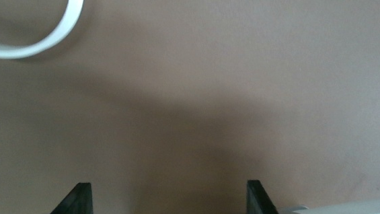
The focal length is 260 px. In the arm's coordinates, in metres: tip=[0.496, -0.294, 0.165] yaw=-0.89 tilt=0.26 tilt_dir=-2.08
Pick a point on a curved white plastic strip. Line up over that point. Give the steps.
Curved white plastic strip: at (65, 28)
Spot straight below the gripper: (164, 94)
Offset right in the picture ≈ -0.102 m
Offset up in the picture ≈ 0.085 m
Picture right, in the arm's axes = (cos(yaw), sin(yaw)) = (cos(-0.89), sin(-0.89)) = (0.629, -0.777)
Picture up, in the arm's axes = (-sin(yaw), cos(yaw)) = (0.777, 0.629)
Move = offset right × picture right + offset up × picture up = -0.102 × (0.629, -0.777) + 0.085 × (0.777, 0.629) = (0.002, 0.133) m
Target = tip + move = (0.496, -0.294) + (0.002, 0.133) = (0.498, -0.161) m
Length of the move = √(0.002² + 0.133²) = 0.133 m
Lined up to begin with (within 0.02 m)? 0.133 ≥ 0.02, so no
